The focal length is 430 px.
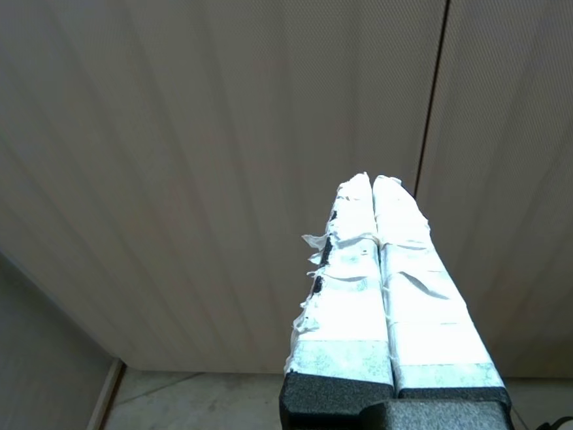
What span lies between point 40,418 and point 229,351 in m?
0.259

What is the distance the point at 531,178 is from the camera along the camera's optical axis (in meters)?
0.324

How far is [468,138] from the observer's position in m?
0.303

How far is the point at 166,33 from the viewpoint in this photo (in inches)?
10.66

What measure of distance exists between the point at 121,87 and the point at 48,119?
0.072 metres

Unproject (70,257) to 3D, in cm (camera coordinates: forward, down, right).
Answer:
(48.6, 4.7, -23.0)

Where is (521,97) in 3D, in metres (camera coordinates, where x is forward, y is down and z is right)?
(0.271, -0.080, 0.159)

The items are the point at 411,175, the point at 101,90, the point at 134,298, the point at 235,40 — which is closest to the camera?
the point at 235,40

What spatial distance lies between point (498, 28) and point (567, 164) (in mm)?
138

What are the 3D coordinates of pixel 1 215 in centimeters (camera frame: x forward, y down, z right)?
(44.3, 0.1, -27.3)

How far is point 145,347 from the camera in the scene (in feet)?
2.189

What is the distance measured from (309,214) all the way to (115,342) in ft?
1.424

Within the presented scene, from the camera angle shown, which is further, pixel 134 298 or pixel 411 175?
pixel 134 298

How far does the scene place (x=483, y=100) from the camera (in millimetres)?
276

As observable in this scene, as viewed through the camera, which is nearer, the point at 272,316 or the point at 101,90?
the point at 101,90

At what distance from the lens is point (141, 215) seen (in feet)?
1.364

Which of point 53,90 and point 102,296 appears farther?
point 102,296

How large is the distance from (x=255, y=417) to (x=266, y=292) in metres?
0.323

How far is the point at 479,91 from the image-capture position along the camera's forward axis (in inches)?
10.69

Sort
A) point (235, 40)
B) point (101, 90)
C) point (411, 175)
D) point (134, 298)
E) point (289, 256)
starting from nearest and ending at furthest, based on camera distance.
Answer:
point (235, 40) → point (101, 90) → point (411, 175) → point (289, 256) → point (134, 298)

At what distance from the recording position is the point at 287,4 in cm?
24.7

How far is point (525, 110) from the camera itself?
278mm

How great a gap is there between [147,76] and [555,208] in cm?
34.4
